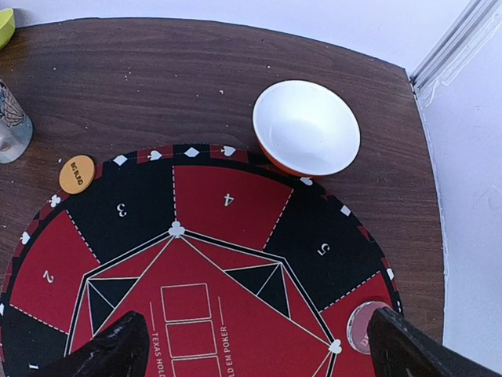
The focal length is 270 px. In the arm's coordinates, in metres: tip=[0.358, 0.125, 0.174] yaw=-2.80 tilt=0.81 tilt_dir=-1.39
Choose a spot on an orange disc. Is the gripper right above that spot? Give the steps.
Orange disc: pixel (77, 173)
Going straight down, the gripper lands at: (232, 305)
Error right in the image ≈ -0.181 m
Error up in the image ≈ 0.131 m
Image right, in the arm's axes = (cos(yaw), sin(yaw)) = (cos(-2.80), sin(-2.80)) = (-0.942, -0.335)
Image up, in the arm's axes = (-sin(yaw), cos(yaw)) = (0.335, -0.942)
Move = error right * image right + error up * image up = -0.181 * (-0.942, -0.335) + 0.131 * (0.335, -0.942) = (0.214, -0.063) m
Goal = tip + move = (0.358, 0.125) + (0.214, -0.063) = (0.572, 0.062) m
Distance to move = sqrt(0.214^2 + (-0.063)^2) = 0.223 m
Lined up (within 0.02 m)? 0.223 >= 0.02, so no
